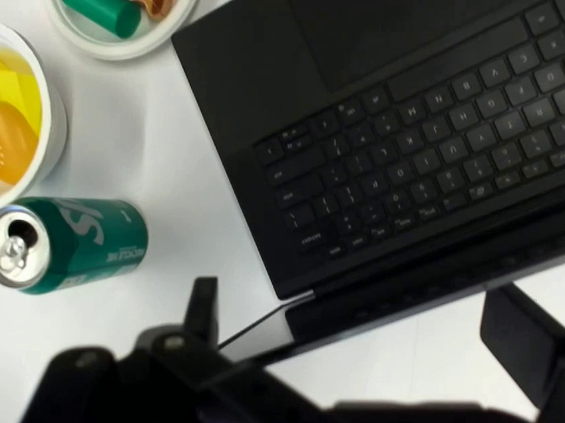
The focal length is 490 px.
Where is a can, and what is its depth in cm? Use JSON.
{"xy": [62, 243], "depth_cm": 30.9}
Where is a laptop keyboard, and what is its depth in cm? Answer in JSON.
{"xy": [384, 163], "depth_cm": 35.3}
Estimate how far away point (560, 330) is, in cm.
12.7
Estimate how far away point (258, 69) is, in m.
0.374
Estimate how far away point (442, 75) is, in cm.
34.0
